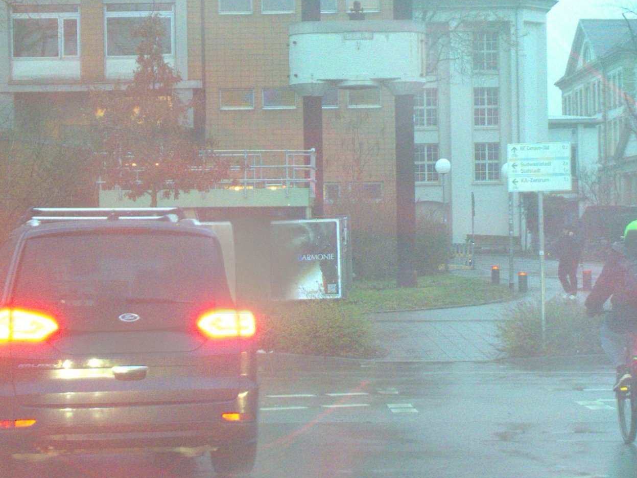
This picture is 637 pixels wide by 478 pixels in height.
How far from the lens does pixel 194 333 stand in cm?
1050

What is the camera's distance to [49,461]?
33.9ft

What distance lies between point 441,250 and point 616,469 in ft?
132

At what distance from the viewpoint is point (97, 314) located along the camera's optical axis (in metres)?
10.3

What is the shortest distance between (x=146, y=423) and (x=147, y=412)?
8 cm

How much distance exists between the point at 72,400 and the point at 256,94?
5698 centimetres

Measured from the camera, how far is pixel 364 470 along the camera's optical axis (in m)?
10.4

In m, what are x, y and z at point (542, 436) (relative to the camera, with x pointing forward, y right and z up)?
(12.20, 1.56, -1.37)

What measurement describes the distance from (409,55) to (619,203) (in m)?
33.3

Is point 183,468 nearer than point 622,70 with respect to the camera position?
Yes

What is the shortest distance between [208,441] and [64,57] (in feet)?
190

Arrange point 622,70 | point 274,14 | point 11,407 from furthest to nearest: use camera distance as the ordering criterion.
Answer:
point 274,14 → point 622,70 → point 11,407

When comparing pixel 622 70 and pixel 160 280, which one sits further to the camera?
pixel 622 70

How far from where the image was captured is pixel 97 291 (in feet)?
34.0

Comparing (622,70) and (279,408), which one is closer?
(279,408)

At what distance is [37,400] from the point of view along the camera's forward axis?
10.3m

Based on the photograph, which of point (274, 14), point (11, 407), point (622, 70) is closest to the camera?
point (11, 407)

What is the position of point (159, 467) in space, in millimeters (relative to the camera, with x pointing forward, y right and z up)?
(10511, -956, -1365)

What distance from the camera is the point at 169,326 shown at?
10.4m

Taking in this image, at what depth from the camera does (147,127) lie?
2843 centimetres

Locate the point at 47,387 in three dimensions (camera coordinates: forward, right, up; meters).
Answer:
(10.30, -1.59, -0.87)

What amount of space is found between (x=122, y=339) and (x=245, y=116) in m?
56.7

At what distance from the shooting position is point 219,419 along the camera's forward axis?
10.5 meters
